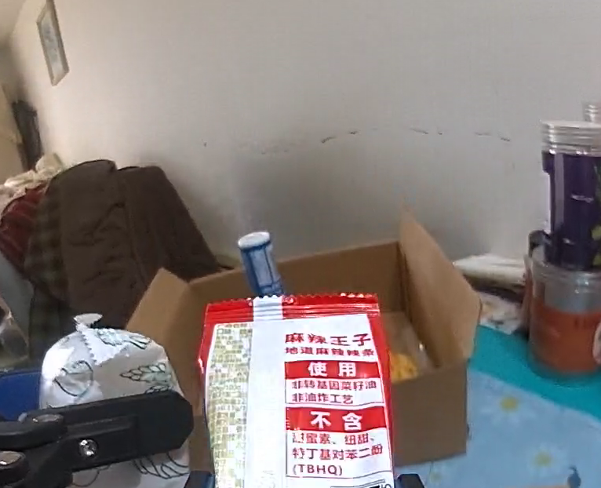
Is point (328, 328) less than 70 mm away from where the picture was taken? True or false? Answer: false
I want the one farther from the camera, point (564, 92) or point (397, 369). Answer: point (564, 92)
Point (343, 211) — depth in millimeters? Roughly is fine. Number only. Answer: 868
